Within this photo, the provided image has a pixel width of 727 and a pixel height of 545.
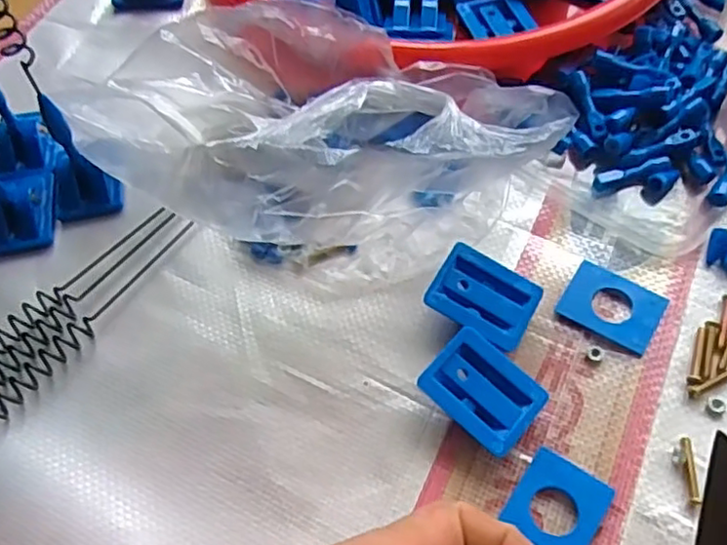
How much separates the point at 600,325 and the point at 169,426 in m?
0.19

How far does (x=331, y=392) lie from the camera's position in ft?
0.93

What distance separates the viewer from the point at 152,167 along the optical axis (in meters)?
0.30

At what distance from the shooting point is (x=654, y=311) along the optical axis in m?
0.29

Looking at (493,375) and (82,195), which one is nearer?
(493,375)

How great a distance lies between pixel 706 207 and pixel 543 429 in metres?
0.14

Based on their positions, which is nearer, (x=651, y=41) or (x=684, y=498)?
(x=684, y=498)

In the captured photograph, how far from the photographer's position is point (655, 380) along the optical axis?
0.28m

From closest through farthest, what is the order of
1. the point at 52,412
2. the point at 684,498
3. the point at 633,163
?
the point at 684,498, the point at 52,412, the point at 633,163

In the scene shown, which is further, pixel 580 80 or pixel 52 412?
pixel 580 80

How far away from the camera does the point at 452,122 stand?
0.882ft

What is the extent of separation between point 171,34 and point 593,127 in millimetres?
213

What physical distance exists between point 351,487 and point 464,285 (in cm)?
9.9

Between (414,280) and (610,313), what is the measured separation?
89 millimetres

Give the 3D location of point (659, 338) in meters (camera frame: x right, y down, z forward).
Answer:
(0.128, 0.029, 0.287)

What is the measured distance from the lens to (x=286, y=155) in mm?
253

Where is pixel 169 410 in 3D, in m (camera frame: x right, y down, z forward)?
(-0.084, 0.060, 0.281)

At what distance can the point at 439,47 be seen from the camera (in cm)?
34.3

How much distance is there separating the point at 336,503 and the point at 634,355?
0.14 m

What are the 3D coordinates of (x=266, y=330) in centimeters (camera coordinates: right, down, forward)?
(-4.4, 2.6, 29.9)

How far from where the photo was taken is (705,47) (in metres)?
0.36

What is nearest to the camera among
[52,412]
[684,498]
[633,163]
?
[684,498]

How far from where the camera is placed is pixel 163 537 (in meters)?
0.26
